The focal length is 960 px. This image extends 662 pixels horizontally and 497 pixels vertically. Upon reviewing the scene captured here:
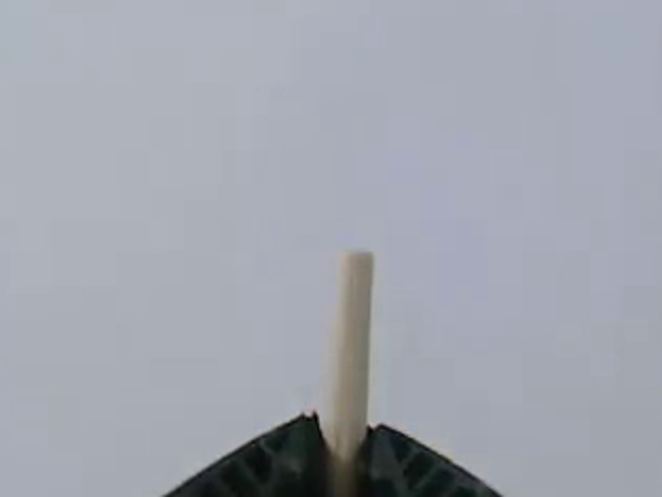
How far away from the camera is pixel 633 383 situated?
0.352 meters

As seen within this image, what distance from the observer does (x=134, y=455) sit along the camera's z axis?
44.6 centimetres

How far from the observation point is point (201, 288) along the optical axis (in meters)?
0.425

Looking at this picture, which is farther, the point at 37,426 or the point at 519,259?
the point at 37,426

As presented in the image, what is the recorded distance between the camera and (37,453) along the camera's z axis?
0.470 metres

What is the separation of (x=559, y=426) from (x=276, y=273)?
132 millimetres

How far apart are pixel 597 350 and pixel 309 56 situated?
16.4cm

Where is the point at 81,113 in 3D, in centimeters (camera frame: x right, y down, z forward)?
(-11.2, -6.1, 43.9)

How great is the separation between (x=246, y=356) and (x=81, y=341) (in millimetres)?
87

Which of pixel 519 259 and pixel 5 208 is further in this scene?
pixel 5 208

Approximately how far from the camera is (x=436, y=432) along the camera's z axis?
1.262 feet

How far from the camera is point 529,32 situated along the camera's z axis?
357 millimetres

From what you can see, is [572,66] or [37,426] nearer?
[572,66]

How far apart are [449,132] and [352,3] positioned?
6.6 cm

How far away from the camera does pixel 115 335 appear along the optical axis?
1.463 feet

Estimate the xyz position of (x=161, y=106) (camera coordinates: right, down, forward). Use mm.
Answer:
(-74, -62, 423)

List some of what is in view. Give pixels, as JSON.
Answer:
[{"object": "chopstick", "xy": [347, 337]}]

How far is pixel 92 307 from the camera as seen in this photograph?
449 mm
